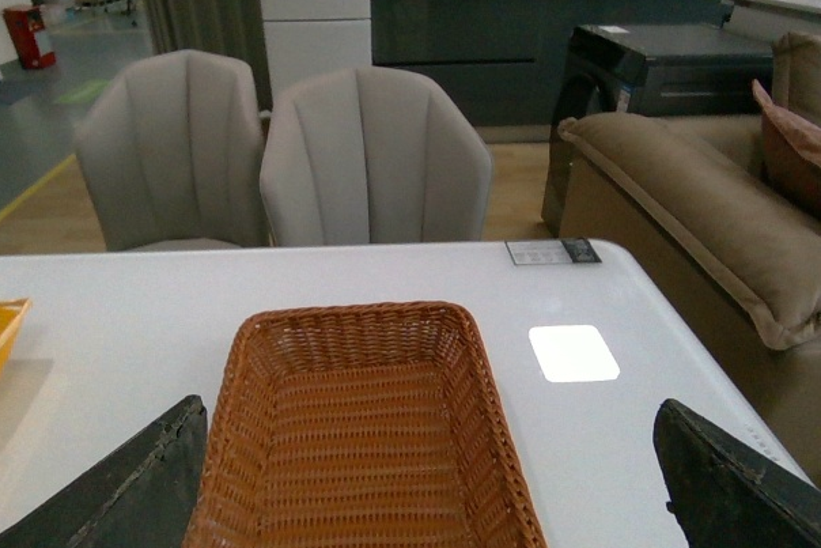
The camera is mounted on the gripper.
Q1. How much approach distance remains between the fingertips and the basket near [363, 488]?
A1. Looks like 23.8 centimetres.

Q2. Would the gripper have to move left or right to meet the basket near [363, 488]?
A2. Easy: left.

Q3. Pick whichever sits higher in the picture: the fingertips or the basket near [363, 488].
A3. The fingertips are higher in the picture.

